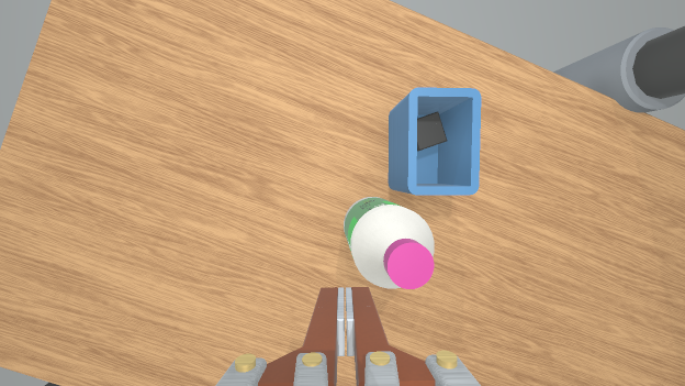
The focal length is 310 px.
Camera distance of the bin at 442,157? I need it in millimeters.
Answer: 336mm.
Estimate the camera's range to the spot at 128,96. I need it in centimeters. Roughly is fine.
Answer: 33cm.
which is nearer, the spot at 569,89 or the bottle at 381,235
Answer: The bottle at 381,235.
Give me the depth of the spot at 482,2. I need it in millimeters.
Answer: 1269mm.
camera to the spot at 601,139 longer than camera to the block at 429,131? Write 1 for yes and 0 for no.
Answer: 1
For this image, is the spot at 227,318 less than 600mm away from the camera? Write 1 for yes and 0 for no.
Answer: 1
